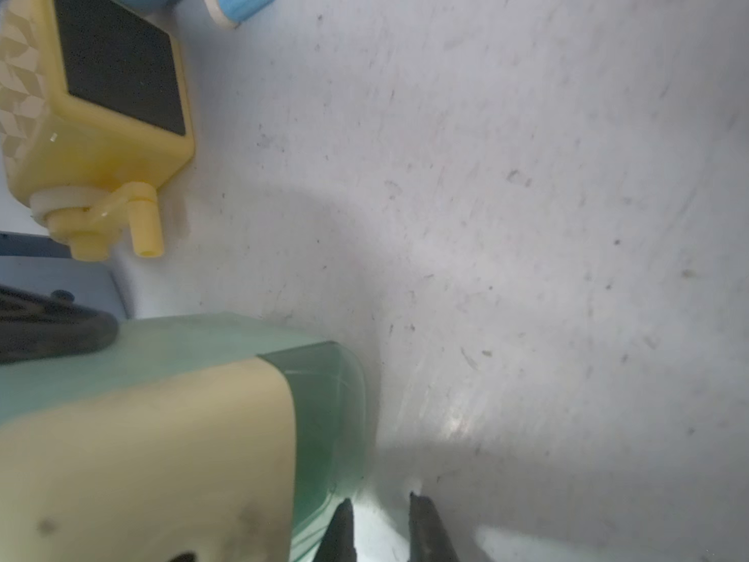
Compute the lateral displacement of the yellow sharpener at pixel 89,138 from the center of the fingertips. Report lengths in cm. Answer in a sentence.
I need to move sideways to line up with the yellow sharpener at pixel 89,138, and the move is 10.0 cm left.
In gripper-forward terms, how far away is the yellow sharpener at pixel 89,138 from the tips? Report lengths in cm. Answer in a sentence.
In the pointing direction, the distance still to close between the jaws and the yellow sharpener at pixel 89,138 is 7.1 cm.
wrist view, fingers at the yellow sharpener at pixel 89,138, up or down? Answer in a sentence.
To point straight at the yellow sharpener at pixel 89,138, the robot's hand shifts in its camera picture up.
